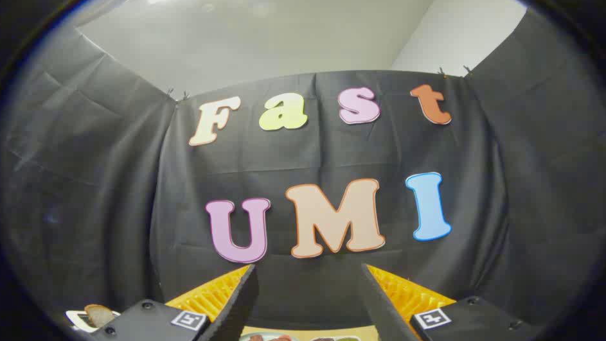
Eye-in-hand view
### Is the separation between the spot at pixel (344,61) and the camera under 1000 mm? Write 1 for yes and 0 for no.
0

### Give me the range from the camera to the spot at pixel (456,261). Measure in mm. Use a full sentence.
From the viewpoint of this photo, the spot at pixel (456,261) is 574 mm away.

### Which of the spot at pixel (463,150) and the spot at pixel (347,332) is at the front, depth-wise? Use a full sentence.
Between the spot at pixel (463,150) and the spot at pixel (347,332), the one that comes first in depth is the spot at pixel (347,332).

